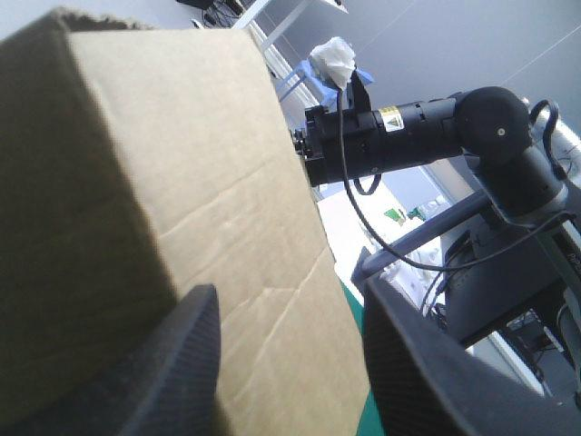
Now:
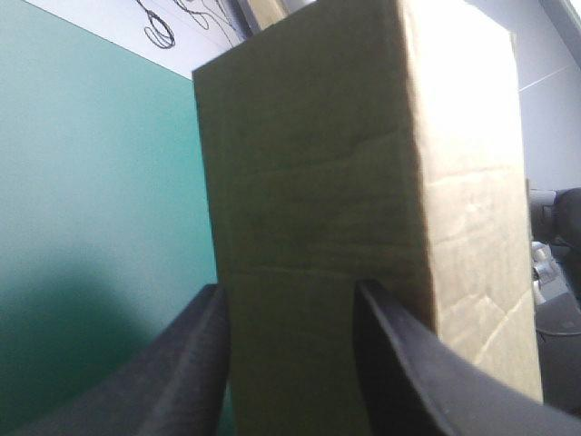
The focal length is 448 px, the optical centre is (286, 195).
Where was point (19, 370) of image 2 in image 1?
out of view
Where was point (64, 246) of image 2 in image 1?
out of view
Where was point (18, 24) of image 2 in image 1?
out of view
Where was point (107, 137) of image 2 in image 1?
out of view
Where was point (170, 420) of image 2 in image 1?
on the gripper
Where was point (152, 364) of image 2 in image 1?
on the gripper
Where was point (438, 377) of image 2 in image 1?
on the gripper
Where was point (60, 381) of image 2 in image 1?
out of view
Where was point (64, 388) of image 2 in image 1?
out of view
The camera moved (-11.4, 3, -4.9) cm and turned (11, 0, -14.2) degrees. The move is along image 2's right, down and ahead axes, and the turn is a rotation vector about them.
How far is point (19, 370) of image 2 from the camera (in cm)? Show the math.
In image 1: out of view, so can't triangulate
Depth ≈ 27.7 cm
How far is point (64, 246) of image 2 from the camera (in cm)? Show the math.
In image 1: out of view, so can't triangulate
Depth ≈ 35.1 cm
